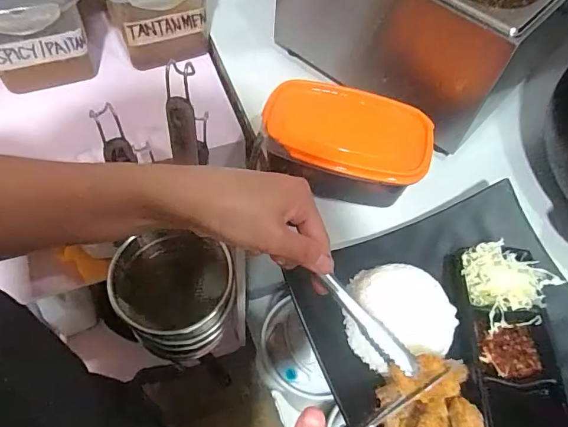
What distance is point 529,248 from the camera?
403mm

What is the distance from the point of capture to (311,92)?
1.483 feet

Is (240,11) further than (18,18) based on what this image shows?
Yes

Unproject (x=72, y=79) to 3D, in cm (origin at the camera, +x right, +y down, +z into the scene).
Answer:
(-27.1, -17.2, 57.1)

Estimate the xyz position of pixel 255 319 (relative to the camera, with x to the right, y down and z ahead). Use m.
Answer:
(-0.083, 0.307, 1.295)

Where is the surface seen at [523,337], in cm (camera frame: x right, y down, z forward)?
(20.4, 10.5, 37.8)

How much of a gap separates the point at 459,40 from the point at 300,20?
0.816ft

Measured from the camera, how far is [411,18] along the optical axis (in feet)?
1.810

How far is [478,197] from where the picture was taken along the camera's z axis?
435 millimetres

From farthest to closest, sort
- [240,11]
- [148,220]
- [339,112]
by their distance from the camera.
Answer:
[240,11] → [339,112] → [148,220]

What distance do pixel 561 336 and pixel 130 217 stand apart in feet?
1.232

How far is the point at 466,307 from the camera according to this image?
39.0cm

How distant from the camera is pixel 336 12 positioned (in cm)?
64.7

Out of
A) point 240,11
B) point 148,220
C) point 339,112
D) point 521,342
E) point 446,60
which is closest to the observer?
point 148,220

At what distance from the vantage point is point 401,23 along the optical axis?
1.838 ft

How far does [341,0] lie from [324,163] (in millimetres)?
340

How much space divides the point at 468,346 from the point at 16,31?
553 mm

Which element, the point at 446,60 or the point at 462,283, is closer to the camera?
the point at 462,283

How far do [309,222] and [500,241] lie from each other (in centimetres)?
19.6

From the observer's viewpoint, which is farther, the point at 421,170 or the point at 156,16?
the point at 156,16

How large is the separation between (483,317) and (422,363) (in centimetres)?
9.9

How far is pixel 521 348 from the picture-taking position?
37.4 centimetres

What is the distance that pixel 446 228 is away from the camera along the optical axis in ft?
1.400
